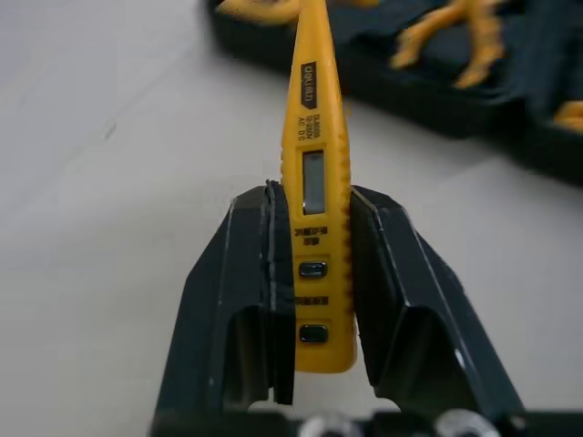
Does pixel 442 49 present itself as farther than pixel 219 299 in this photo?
Yes

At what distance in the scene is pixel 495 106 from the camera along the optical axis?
0.17m

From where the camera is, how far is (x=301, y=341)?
7.9 centimetres

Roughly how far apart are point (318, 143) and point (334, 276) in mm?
33

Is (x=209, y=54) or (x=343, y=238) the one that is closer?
(x=343, y=238)

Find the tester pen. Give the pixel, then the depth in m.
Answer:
(314, 182), 0.085 m

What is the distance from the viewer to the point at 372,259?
6.7 cm

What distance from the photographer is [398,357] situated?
0.204 feet

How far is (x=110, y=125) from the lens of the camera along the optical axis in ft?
0.76

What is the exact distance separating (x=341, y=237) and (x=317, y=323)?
0.065ft

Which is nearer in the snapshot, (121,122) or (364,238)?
(364,238)

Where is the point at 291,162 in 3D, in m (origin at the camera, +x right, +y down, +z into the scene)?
(0.000, -0.014, 0.089)

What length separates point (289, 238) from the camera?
0.227ft

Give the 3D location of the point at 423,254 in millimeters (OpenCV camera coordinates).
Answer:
(23, 6, 63)

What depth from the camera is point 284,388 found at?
0.210ft

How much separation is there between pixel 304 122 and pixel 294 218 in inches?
1.00

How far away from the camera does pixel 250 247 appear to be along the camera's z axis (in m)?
0.06

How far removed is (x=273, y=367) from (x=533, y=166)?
0.575ft
